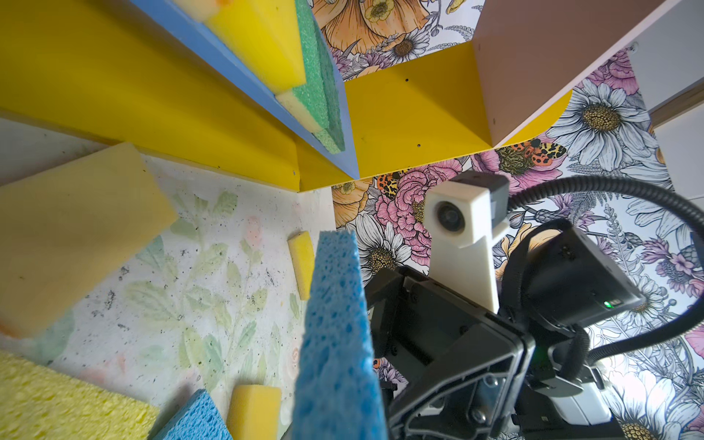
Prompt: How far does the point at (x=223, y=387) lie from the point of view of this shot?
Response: 273 mm

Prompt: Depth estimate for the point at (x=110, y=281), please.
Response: 190 mm

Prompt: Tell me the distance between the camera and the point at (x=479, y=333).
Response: 136 mm

